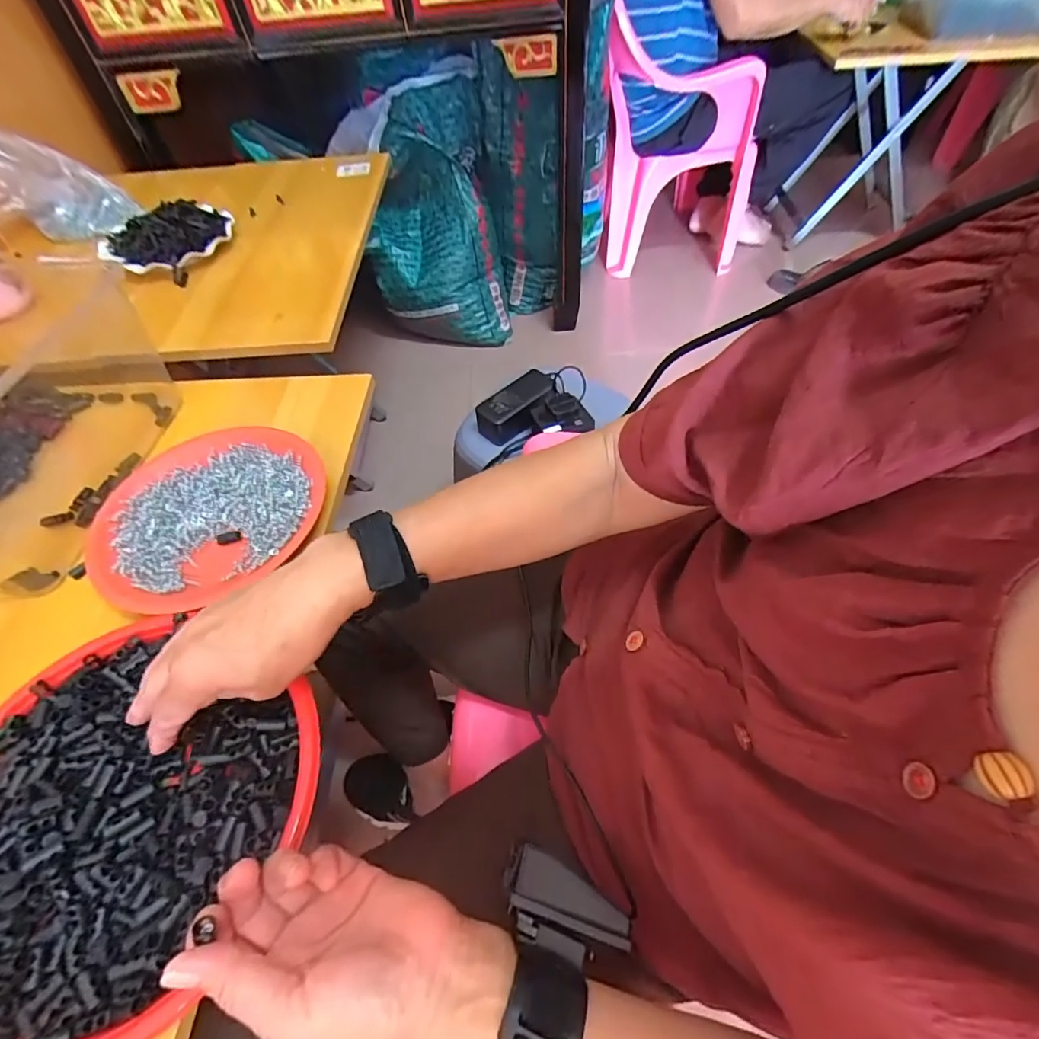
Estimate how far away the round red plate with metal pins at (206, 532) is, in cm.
44.5
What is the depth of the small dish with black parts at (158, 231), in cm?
72.5
